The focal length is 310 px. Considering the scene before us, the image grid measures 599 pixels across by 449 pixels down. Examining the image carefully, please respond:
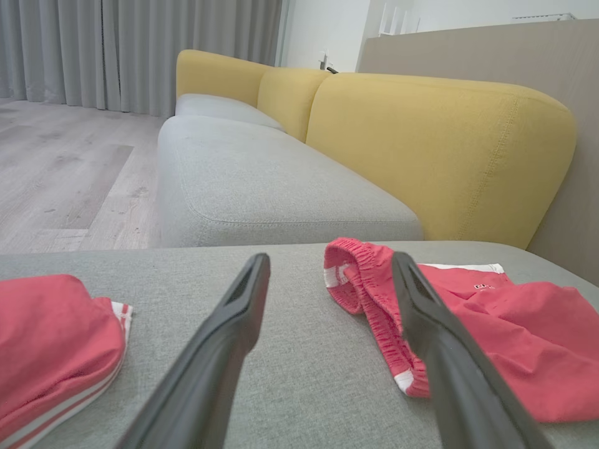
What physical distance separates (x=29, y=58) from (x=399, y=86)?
3292 mm

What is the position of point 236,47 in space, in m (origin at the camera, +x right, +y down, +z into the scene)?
(-0.629, -1.787, 3.185)

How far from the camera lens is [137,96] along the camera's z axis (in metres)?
3.106

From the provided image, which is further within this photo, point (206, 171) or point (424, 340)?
point (206, 171)

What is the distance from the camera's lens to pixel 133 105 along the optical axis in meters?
3.125

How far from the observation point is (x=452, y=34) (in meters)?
1.114

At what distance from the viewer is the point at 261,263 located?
0.097 metres

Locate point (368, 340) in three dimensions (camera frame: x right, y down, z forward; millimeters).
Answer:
(56, 95, 241)

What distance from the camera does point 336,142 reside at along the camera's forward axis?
1293 mm

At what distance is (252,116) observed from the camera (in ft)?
6.130

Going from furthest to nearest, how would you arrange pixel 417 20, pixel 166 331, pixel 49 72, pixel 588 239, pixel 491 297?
pixel 49 72 > pixel 417 20 > pixel 588 239 > pixel 491 297 > pixel 166 331

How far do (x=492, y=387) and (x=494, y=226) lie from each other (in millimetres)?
782

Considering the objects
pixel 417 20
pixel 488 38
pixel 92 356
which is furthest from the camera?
pixel 417 20

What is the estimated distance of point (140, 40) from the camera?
292.7 centimetres

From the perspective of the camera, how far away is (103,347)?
174 millimetres

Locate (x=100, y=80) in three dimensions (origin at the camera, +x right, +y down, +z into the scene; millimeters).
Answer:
(-1807, -1313, 2949)

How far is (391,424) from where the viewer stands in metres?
0.178

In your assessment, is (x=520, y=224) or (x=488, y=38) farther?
(x=488, y=38)

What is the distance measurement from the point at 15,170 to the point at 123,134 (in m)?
0.961

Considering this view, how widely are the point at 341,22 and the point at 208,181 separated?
5.909ft

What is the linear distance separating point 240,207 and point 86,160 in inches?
59.37

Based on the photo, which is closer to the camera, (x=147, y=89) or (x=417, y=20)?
(x=417, y=20)

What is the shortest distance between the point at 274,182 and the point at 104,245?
0.650m
